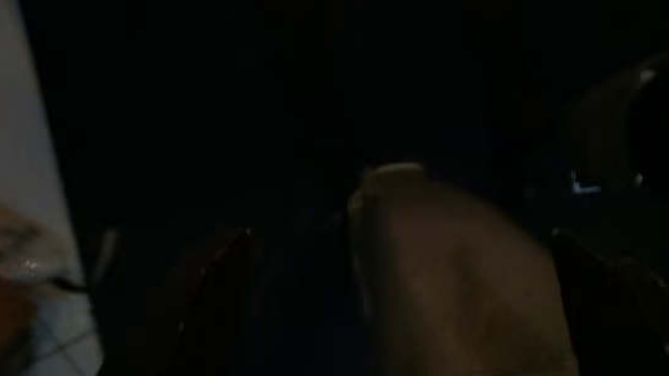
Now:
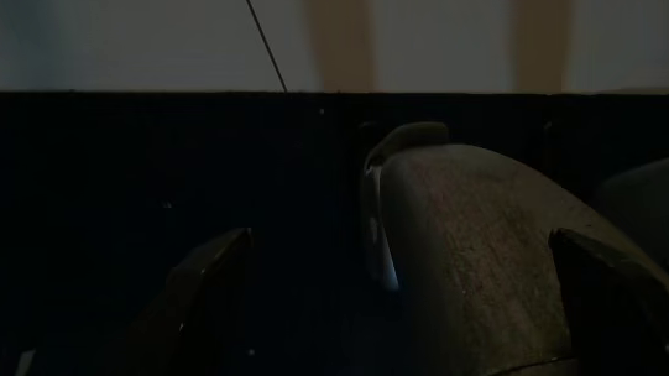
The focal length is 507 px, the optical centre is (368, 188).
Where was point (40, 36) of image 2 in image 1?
out of view
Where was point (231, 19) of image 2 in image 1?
out of view
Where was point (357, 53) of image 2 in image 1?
out of view
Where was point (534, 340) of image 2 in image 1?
on the gripper
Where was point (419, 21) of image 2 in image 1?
out of view
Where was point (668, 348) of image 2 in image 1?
on the gripper
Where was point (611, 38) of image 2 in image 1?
out of view
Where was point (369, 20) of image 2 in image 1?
out of view
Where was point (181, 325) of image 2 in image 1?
on the gripper
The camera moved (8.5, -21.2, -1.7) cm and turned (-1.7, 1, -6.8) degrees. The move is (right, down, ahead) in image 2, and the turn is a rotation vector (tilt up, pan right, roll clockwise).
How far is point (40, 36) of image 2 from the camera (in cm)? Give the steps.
Same point in image 1: out of view, so can't triangulate
Estimated depth ≈ 48.0 cm
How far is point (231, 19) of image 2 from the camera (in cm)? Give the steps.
Same point in image 1: out of view, so can't triangulate
Estimated depth ≈ 50.8 cm
